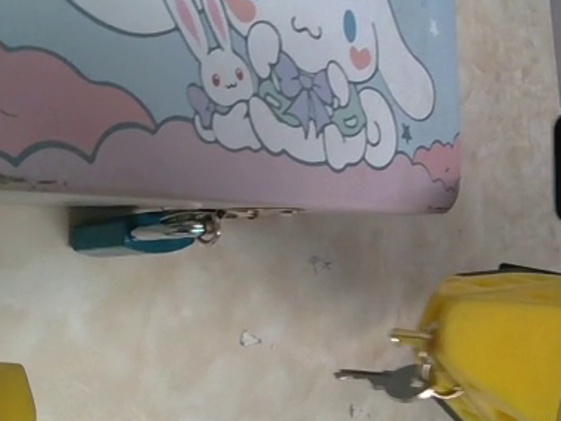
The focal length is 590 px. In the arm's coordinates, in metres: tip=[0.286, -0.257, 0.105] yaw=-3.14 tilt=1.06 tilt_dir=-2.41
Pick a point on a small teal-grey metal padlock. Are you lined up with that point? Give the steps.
Small teal-grey metal padlock: pixel (135, 231)
Going straight down, the gripper lands at: (8, 351)
Gap right in the picture ~ 0.017 m
Gap up in the picture ~ 0.031 m
Picture right, in the arm's axes = (cos(yaw), sin(yaw)) = (cos(-3.14), sin(-3.14)) = (-1.000, -0.002)
Picture up, in the arm's axes = (-sin(yaw), cos(yaw)) = (0.002, -1.000)
Move = gap right * picture right + gap up * picture up = 0.017 * (-1.000, -0.002) + 0.031 * (0.002, -1.000) = (-0.017, -0.031) m
Target = tip + move = (0.286, -0.257) + (-0.017, -0.031) = (0.269, -0.288) m
Distance to move = sqrt((-0.017)**2 + (-0.031)**2) = 0.035 m
Lined up (within 0.02 m)? 0.035 >= 0.02, so no
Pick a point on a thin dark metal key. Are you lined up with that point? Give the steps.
Thin dark metal key: pixel (371, 380)
Going straight down, the gripper lands at: (8, 351)
Gap right in the picture ~ 0.167 m
Gap up in the picture ~ -0.025 m
Picture right, in the arm's axes = (cos(yaw), sin(yaw)) = (cos(-3.14), sin(-3.14)) = (-1.000, -0.002)
Picture up, in the arm's axes = (-sin(yaw), cos(yaw)) = (0.002, -1.000)
Move = gap right * picture right + gap up * picture up = 0.167 * (-1.000, -0.002) + (-0.025) * (0.002, -1.000) = (-0.167, 0.025) m
Target = tip + move = (0.286, -0.257) + (-0.167, 0.025) = (0.119, -0.232) m
Distance to move = sqrt((-0.167)**2 + 0.025**2) = 0.169 m
Lined up (within 0.02 m)? 0.169 >= 0.02, so no
